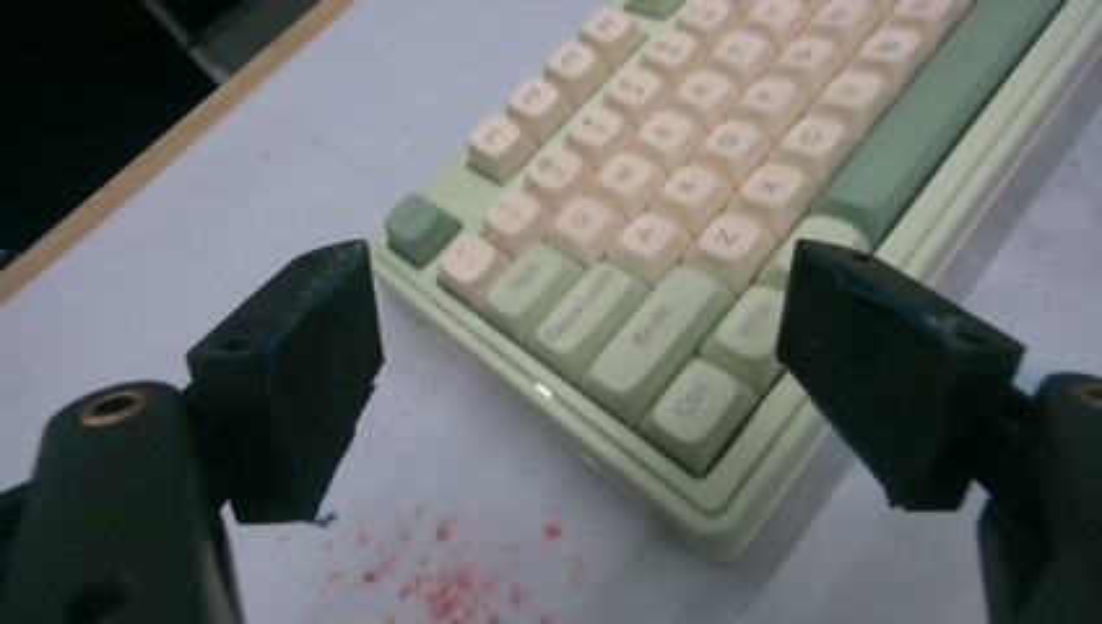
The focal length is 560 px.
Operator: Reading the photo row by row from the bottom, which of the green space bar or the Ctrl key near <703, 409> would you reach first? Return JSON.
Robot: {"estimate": "the Ctrl key"}
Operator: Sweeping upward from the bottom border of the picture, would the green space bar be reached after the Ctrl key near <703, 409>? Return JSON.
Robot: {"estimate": "yes"}
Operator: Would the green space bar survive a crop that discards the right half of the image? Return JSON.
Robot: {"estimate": "no"}
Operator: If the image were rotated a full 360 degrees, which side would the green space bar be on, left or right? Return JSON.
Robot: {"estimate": "right"}
